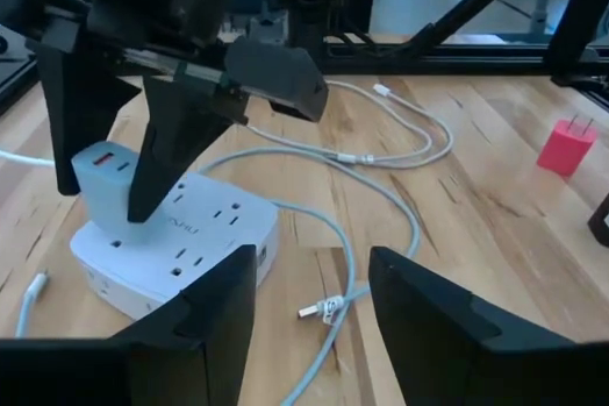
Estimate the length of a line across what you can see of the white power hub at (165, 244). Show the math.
Physical span ≈ 11.9 cm
Edges: (85, 268), (277, 213)
Span in pixels = √((277 - 85)² + (268 - 213)²) = 200 px
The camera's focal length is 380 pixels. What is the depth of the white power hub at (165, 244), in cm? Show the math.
Distance = focal length × physical span / span in pixels = 380 × 11.9 / 200 = 22.6 cm
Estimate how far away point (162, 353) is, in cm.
4.1
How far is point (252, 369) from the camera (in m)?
0.214
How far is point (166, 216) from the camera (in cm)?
24.0
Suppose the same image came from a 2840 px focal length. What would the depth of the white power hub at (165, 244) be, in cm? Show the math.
Distance = focal length × physical span / span in pixels = 2840 × 11.9 / 200 = 169.0 cm
